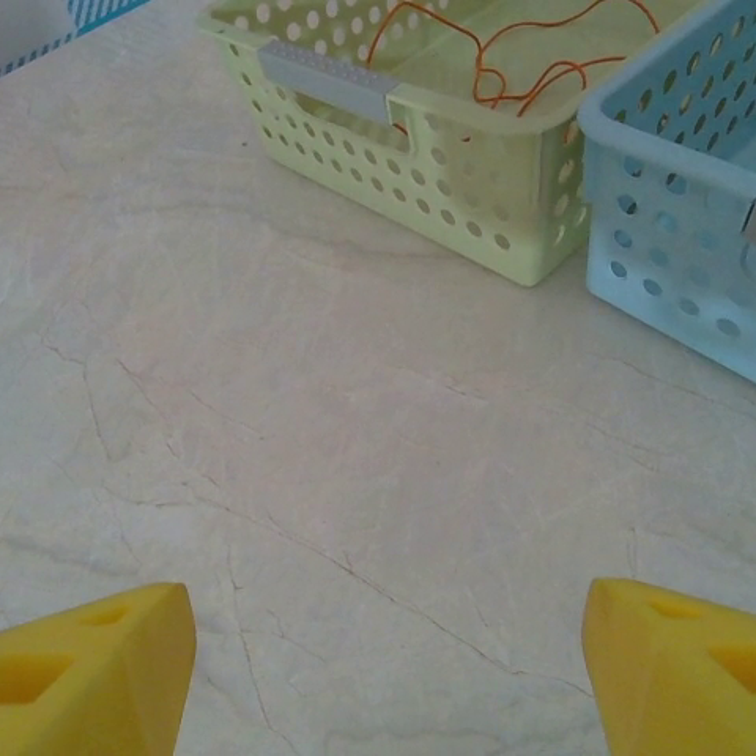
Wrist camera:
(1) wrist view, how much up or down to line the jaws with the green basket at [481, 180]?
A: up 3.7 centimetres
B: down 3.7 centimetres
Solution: A: up 3.7 centimetres
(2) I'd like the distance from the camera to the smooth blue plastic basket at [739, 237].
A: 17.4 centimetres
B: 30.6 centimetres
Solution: A: 17.4 centimetres
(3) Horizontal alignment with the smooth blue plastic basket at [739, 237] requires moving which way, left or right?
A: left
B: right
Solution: B: right
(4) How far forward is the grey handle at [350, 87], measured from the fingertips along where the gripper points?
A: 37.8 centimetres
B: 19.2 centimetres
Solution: B: 19.2 centimetres
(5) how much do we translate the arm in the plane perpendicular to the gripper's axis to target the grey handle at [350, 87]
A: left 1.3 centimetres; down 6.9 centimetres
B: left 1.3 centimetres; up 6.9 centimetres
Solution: B: left 1.3 centimetres; up 6.9 centimetres
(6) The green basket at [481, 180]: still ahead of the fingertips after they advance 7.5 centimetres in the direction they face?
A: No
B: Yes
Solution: B: Yes
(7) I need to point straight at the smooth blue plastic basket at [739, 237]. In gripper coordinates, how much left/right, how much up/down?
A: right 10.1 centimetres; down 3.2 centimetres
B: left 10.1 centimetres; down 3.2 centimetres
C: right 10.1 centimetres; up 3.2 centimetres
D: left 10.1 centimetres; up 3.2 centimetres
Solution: C: right 10.1 centimetres; up 3.2 centimetres
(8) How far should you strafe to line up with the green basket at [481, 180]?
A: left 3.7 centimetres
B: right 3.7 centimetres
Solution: B: right 3.7 centimetres
